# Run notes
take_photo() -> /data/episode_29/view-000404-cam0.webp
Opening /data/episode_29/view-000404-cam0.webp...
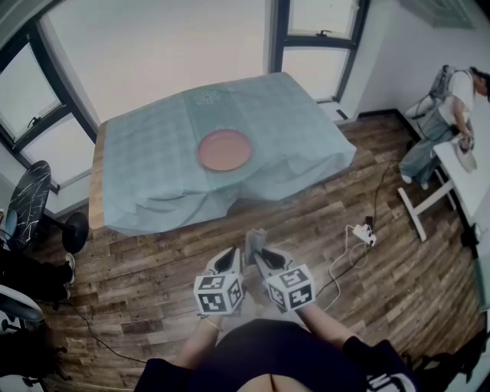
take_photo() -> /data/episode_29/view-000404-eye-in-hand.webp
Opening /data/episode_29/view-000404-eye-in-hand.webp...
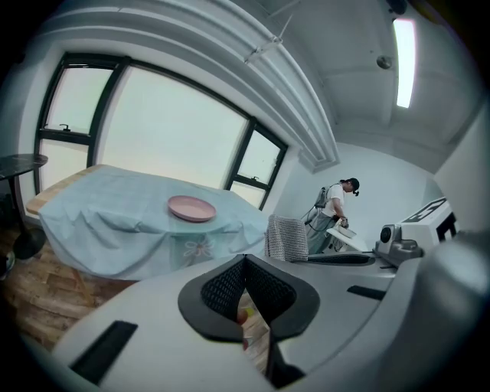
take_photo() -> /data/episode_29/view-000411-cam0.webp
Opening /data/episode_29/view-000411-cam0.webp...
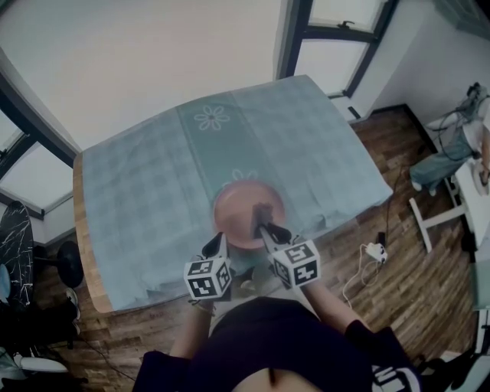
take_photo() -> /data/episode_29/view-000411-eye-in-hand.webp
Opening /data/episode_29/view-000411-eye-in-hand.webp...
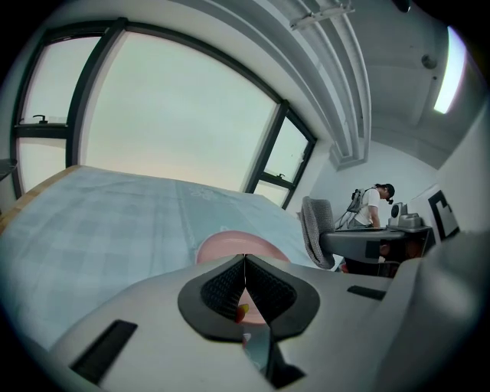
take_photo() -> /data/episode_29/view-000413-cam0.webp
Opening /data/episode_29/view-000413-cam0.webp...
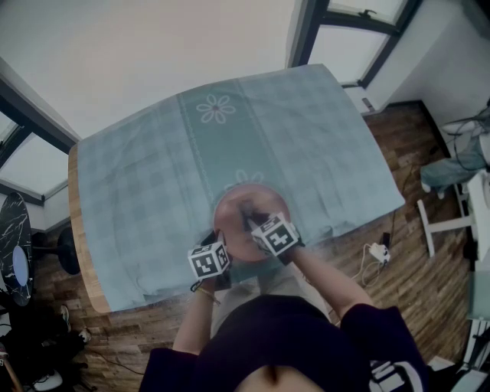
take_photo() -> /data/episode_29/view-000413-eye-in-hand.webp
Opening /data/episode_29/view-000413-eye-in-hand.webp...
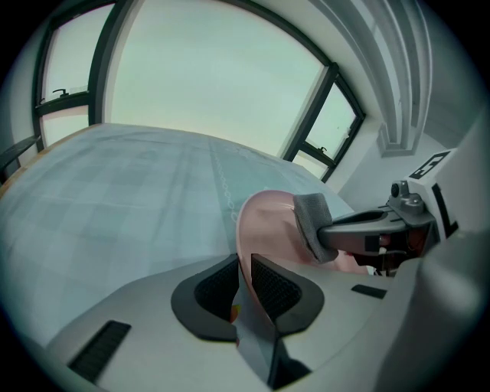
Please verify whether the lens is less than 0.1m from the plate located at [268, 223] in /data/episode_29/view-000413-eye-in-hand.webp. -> no
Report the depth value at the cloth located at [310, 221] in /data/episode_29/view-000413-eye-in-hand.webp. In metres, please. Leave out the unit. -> 0.13
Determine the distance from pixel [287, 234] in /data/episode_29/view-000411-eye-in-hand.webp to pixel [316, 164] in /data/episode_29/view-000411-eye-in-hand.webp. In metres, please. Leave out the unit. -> 1.54
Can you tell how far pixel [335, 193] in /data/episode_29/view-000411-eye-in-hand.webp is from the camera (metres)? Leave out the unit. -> 1.97
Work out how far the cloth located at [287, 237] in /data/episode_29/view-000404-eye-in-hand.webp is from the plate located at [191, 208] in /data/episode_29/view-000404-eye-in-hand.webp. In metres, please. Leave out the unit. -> 0.58
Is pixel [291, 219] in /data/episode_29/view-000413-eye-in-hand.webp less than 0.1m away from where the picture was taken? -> no
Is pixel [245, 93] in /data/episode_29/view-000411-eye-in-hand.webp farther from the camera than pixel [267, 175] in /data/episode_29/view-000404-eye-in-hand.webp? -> no
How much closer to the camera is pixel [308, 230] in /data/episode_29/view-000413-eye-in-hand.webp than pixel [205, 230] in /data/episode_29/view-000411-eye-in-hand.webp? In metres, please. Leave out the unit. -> 0.21
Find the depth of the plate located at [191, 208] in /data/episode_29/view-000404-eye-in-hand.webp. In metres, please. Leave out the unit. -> 0.59
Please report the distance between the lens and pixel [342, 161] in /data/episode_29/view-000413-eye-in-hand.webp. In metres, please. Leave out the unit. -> 1.27
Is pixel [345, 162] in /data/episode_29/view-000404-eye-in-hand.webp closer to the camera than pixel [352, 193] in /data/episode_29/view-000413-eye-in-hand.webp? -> no
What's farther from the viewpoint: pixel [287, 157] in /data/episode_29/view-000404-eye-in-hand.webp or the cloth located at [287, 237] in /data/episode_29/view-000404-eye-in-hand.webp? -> pixel [287, 157] in /data/episode_29/view-000404-eye-in-hand.webp
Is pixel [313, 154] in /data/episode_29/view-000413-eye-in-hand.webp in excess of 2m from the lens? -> no
